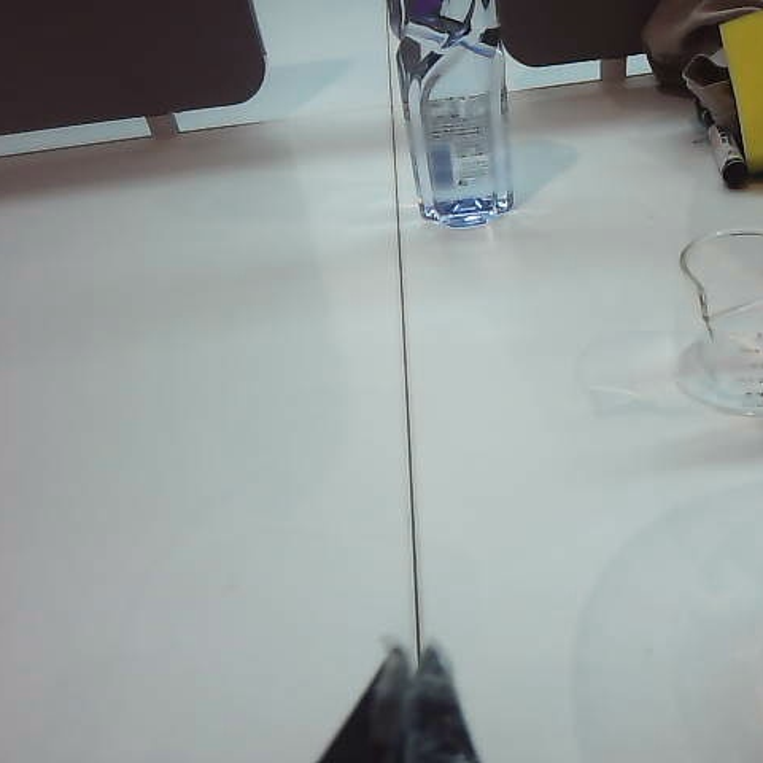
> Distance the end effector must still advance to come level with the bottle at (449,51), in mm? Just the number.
365
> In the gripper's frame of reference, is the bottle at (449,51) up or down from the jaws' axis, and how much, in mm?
up: 28
